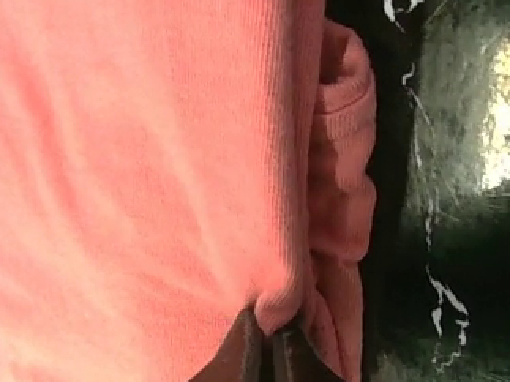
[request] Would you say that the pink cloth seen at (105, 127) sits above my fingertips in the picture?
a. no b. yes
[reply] b.
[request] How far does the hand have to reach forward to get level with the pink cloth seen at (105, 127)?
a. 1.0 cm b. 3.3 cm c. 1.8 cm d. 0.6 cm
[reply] b.
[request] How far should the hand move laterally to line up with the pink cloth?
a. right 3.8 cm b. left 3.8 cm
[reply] b.
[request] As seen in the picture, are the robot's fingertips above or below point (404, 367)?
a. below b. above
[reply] b.
